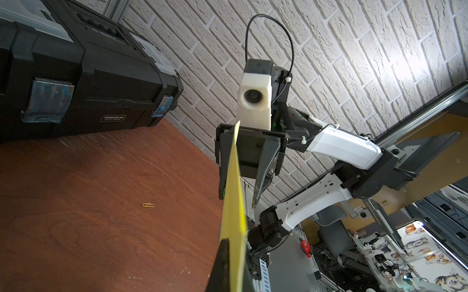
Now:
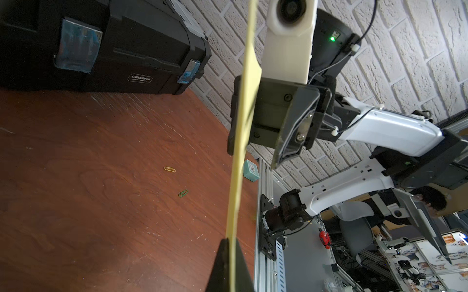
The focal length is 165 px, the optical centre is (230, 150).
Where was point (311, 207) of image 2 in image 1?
[286, 222]
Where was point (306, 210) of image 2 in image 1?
[282, 225]
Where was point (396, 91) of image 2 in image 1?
[345, 110]
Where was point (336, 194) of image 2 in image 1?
[306, 208]
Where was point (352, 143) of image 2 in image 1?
[317, 156]
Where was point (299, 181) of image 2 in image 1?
[276, 194]
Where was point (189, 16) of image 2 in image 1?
[159, 55]
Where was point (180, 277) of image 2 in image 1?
out of view
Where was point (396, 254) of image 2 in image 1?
[372, 250]
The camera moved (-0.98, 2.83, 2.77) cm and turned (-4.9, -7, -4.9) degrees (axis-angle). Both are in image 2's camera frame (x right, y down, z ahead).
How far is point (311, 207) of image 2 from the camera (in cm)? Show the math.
In image 1: (286, 222)
Lens distortion: small, but non-square pixels can throw off triangulation
Depth ~ 42.6 cm
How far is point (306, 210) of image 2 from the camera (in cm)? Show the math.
In image 1: (282, 225)
Lens distortion: small
Corrected for the turn = (282, 225) rotated by (4.9, 7, 4.9) degrees = (297, 216)
Parallax in x = 297 - 306 = -9 px, too small to triangulate
Depth ~ 43.1 cm
